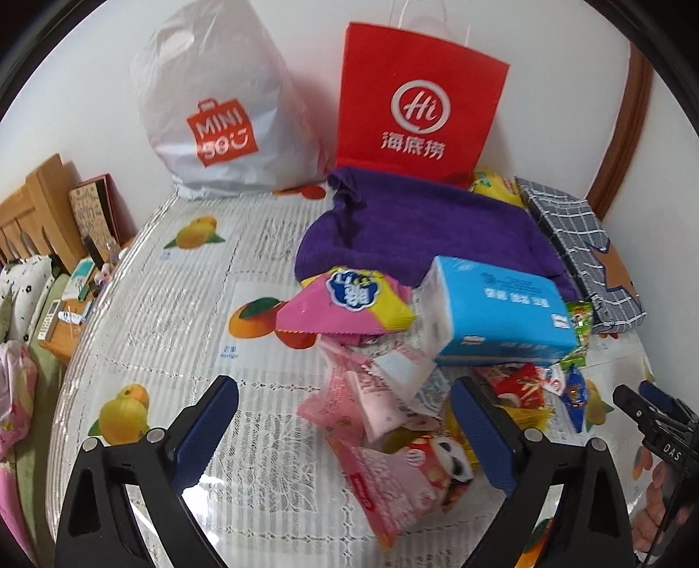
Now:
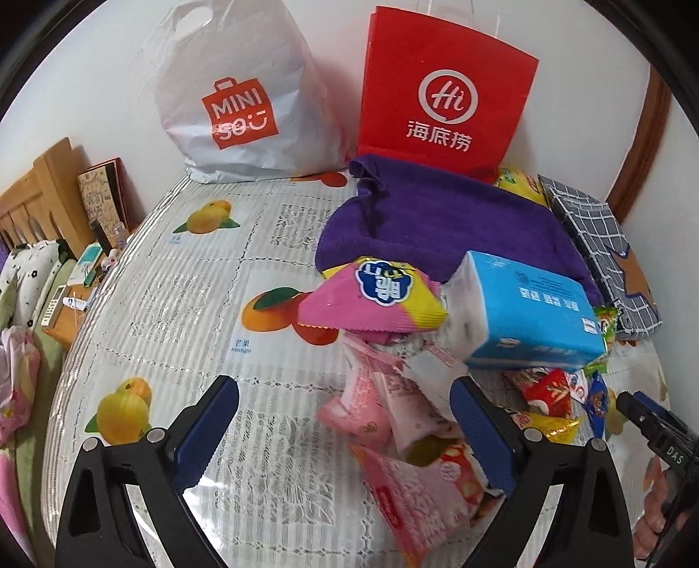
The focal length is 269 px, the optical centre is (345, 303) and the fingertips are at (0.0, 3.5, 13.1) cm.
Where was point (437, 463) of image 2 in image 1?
[403, 451]
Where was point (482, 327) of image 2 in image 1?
[447, 327]
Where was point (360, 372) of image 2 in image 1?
[334, 372]
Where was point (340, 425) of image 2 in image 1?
[319, 420]
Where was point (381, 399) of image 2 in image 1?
[353, 395]
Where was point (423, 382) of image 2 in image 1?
[391, 379]
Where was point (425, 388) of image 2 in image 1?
[393, 384]
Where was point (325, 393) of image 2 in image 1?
[305, 392]
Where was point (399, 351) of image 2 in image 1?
[373, 351]
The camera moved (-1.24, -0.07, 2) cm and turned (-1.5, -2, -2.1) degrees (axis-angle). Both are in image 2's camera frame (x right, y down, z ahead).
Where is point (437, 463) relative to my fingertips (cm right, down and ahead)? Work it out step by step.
In image 1: (403, 451)
Lens distortion: too large to triangulate
Estimated depth: about 11.3 cm
Right of the camera: about 4.7 cm
Down from the camera: about 8.1 cm
Offset = (right, down, depth) - fingertips = (4.7, 8.1, 11.3) - (0.0, 3.5, 13.1) = (4.7, 4.6, -1.8) cm
Is that point where the fingertips would close? no
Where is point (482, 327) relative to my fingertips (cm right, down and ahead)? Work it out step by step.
In image 1: (447, 327)
Lens distortion: too large to triangulate
Estimated depth: about 17.0 cm
Right of the camera: about 9.6 cm
Down from the camera: about 1.7 cm
Offset = (right, down, depth) - fingertips = (9.6, 1.7, 17.0) - (0.0, 3.5, 13.1) = (9.6, -1.8, 3.9) cm
Is that point where the fingertips would close? no
